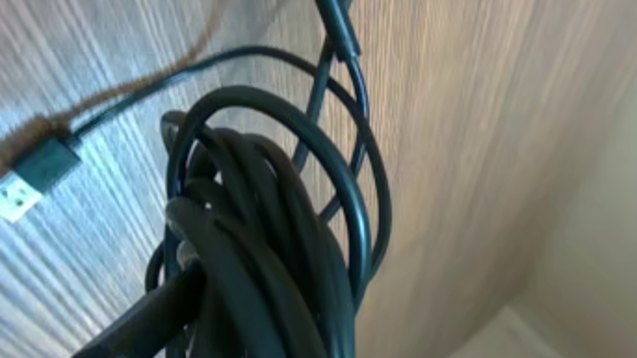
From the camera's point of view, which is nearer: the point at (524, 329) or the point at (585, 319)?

the point at (585, 319)

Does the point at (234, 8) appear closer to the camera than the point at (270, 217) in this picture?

no

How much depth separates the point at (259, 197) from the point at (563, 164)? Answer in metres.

0.514 m

